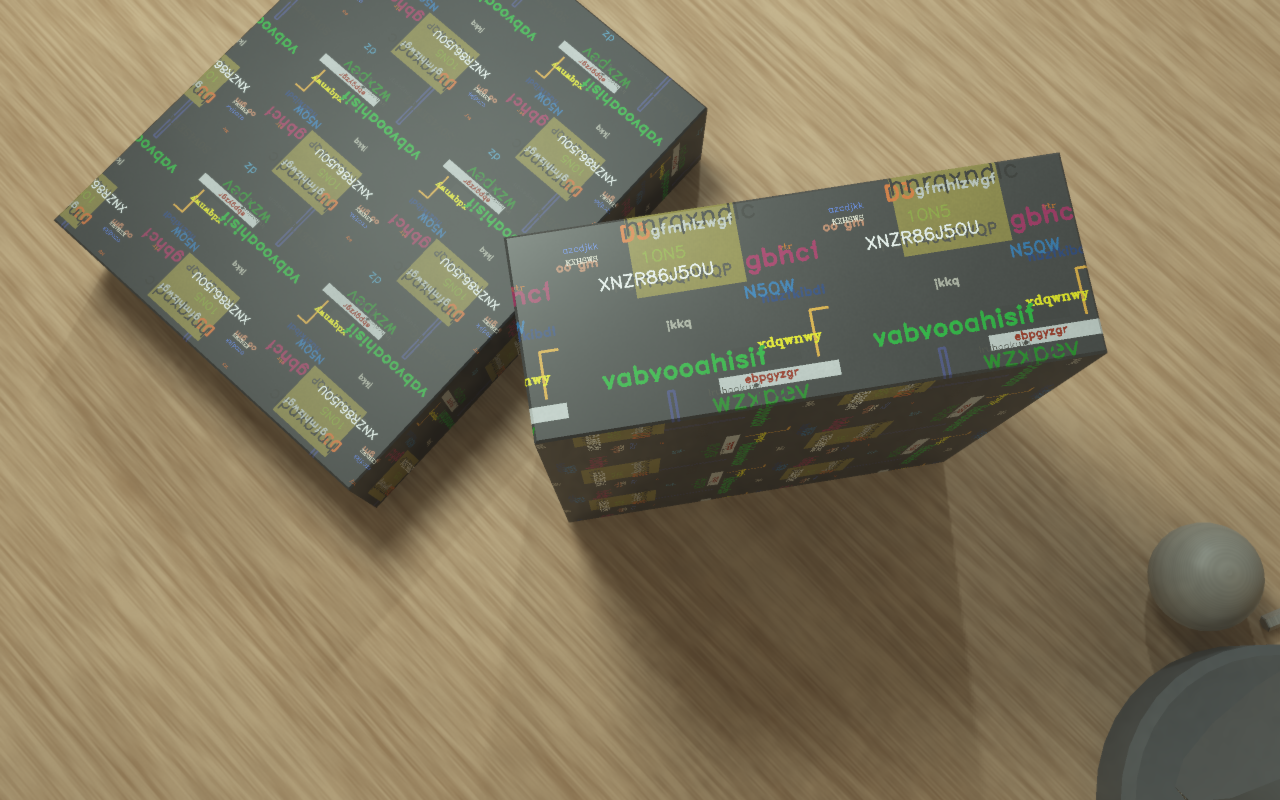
The camera depth at the box at (798, 333) is 36.1 cm.
In terms of distance to the camera, between the spot at (734, 357) and the ball at (1206, 576) the larger belongs to the ball at (1206, 576).
The vector from the ball at (1206, 576) to the box at (798, 333) has a length of 23.9 cm.
